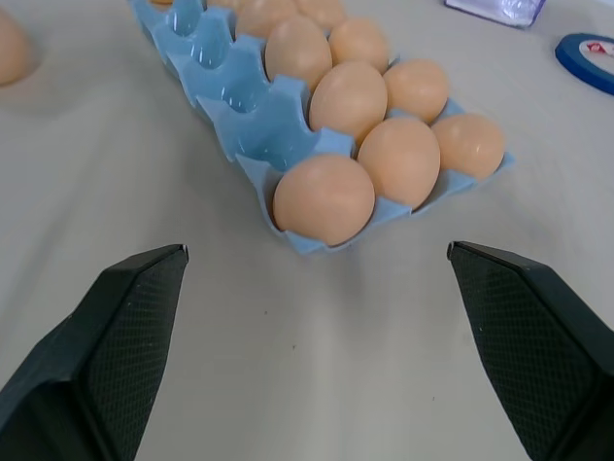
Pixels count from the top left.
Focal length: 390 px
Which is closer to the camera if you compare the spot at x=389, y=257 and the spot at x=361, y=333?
The spot at x=361, y=333
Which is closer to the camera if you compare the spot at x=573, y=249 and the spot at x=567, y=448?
The spot at x=567, y=448
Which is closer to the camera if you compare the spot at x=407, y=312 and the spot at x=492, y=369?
The spot at x=492, y=369
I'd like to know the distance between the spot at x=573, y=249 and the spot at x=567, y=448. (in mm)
145 mm
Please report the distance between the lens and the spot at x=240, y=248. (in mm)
150 mm
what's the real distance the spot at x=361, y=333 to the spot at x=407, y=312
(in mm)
20 mm
